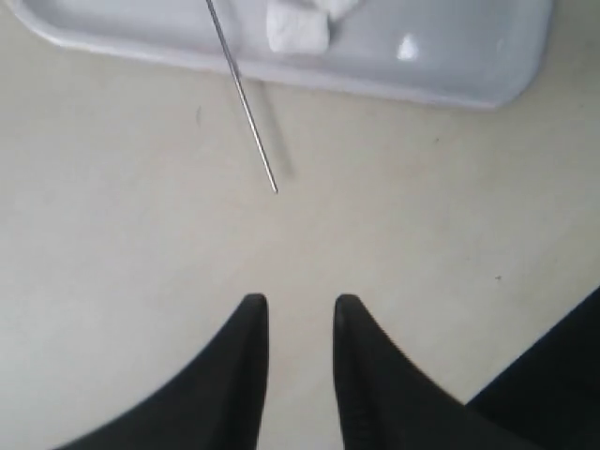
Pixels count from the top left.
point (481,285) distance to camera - 0.272 meters
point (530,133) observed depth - 0.259 meters
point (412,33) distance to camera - 0.233 meters
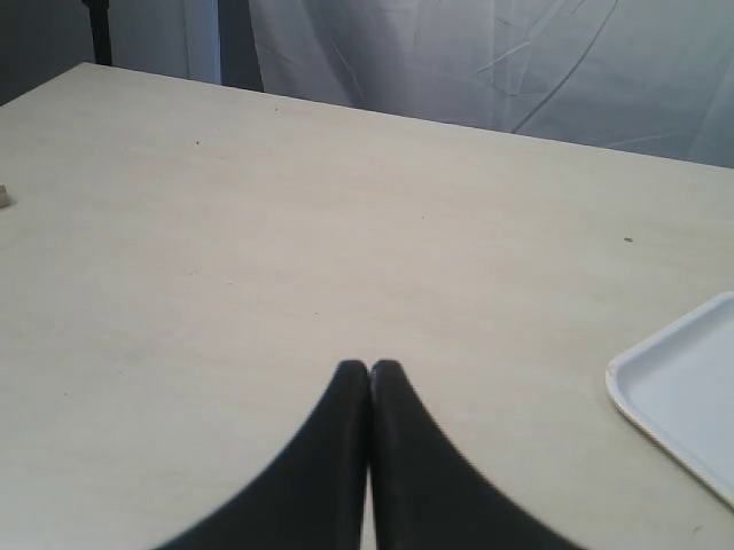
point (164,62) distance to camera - 0.975 meters
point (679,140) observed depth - 0.760 meters
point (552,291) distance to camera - 0.422 meters
